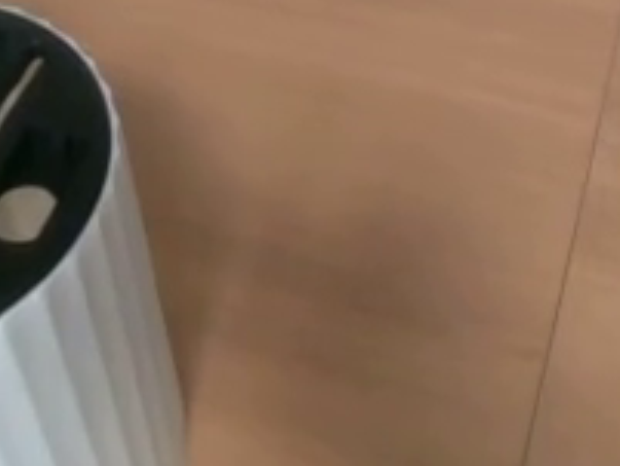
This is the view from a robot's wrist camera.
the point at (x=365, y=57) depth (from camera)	59.8 centimetres.
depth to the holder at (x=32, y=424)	27.5 centimetres.
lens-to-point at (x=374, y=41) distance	60.5 centimetres.
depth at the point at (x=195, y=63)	59.9 centimetres.
